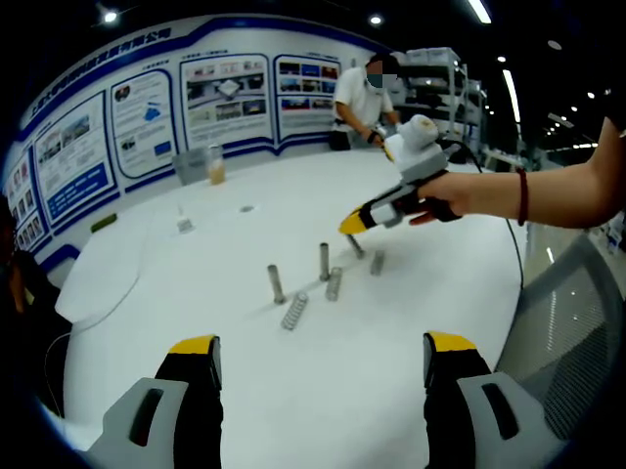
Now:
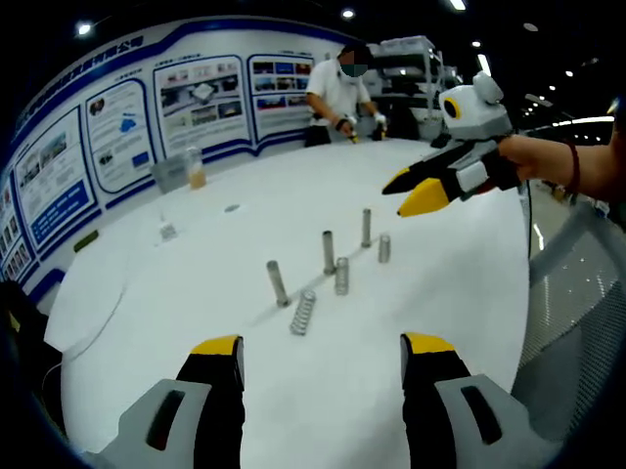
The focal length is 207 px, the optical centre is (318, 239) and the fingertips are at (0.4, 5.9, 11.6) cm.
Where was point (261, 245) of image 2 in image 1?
[266, 248]
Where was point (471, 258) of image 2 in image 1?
[463, 276]
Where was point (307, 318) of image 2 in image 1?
[298, 317]
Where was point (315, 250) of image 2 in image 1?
[314, 257]
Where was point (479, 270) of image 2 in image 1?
[469, 288]
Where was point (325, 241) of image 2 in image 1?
[322, 252]
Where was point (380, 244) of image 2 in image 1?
[374, 258]
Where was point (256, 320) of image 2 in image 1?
[254, 313]
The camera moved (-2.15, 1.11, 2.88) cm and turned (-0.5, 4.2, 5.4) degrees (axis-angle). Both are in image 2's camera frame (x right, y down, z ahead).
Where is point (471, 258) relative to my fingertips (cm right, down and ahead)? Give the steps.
Same point in image 1: (463, 276)
Lens distortion: too large to triangulate
Estimated depth: about 24.9 cm
Right of the camera: about 23.2 cm
Down from the camera: about 2.9 cm
Offset = (right, down, depth) - fingertips = (23.2, 2.9, 24.9) - (0.4, 5.9, 11.6) = (22.8, -3.0, 13.3) cm
Would the fingertips close on that exact spot? no
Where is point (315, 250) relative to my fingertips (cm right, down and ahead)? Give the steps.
Same point in image 1: (314, 257)
Lens distortion: too large to triangulate
Estimated depth: about 30.8 cm
Right of the camera = (x - centre x) * depth / focal length = (315 - 318) * 30.8 / 207 = -0.4 cm
Down from the camera = (y - centre y) * depth / focal length = (250 - 239) * 30.8 / 207 = 1.6 cm
Offset = (right, down, depth) - fingertips = (-0.4, 1.6, 30.8) - (0.4, 5.9, 11.6) = (-0.8, -4.3, 19.2) cm
Would the fingertips close on that exact spot? no
